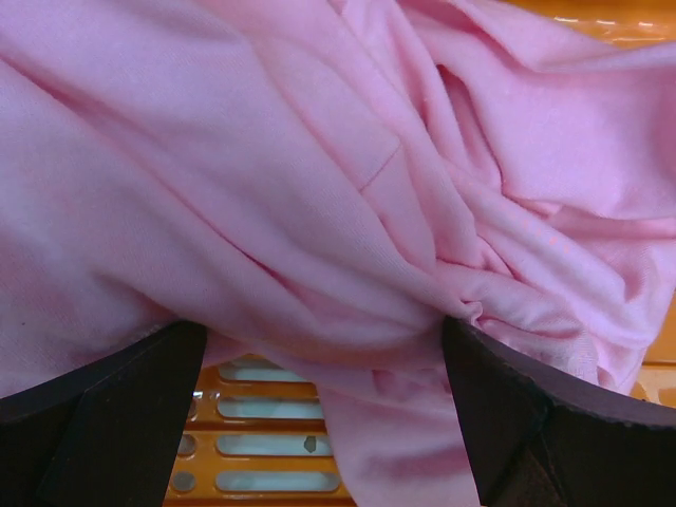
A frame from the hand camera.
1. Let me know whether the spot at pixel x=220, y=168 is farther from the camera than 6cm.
Yep
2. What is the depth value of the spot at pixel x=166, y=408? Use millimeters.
114
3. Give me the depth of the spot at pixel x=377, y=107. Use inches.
4.7
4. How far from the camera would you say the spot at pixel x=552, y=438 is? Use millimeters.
73
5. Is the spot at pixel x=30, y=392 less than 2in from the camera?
Nope
